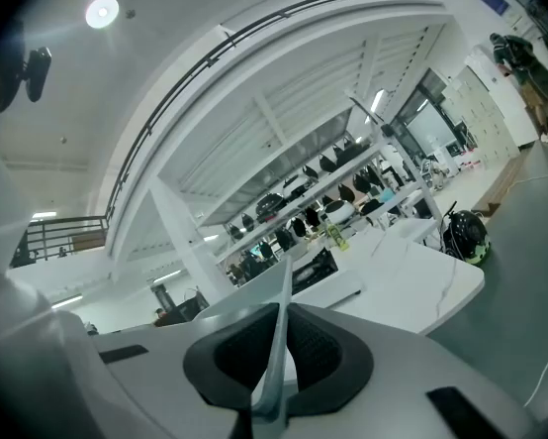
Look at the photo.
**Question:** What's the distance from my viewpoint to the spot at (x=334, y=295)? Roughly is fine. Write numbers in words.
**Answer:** One foot

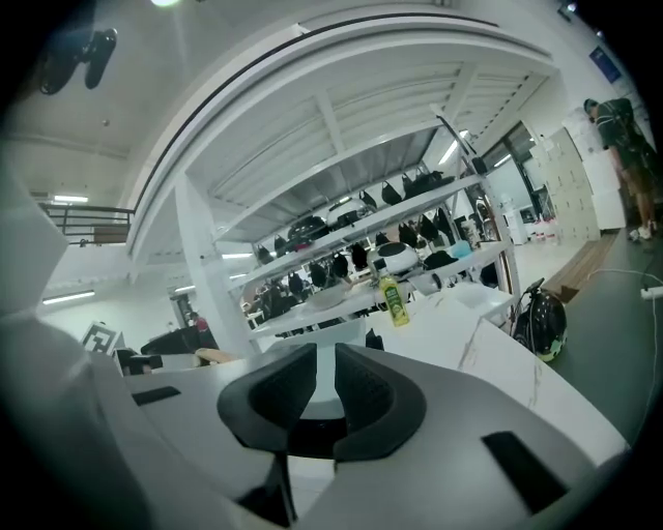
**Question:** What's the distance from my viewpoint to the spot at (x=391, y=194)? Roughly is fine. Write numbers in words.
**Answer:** Four feet

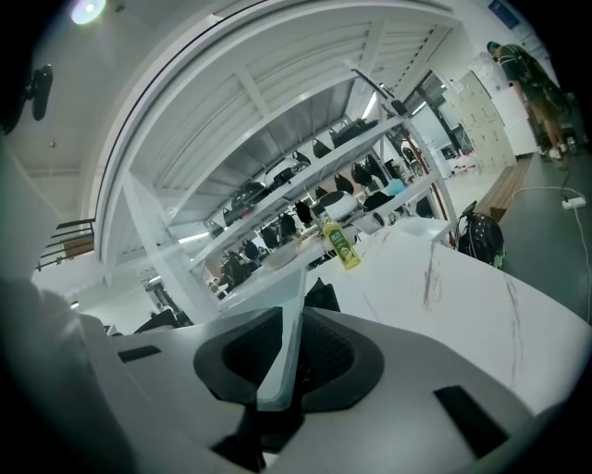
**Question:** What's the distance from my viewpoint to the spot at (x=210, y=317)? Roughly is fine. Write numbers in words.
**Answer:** Three feet

